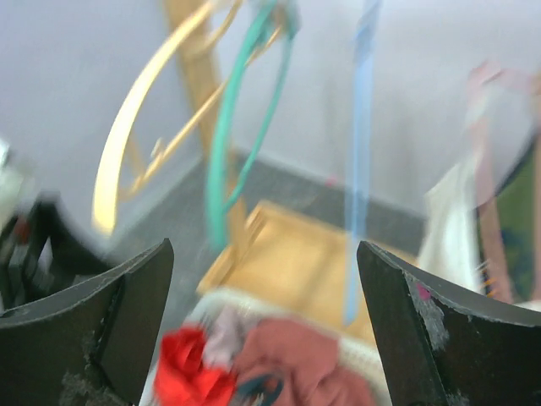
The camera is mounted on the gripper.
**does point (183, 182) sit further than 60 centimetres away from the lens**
Yes

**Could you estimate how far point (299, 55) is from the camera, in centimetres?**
67 centimetres

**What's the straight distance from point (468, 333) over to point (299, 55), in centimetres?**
68 centimetres

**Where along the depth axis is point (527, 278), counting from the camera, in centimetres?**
39 centimetres

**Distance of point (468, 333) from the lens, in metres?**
0.07 metres

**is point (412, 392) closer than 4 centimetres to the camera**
No

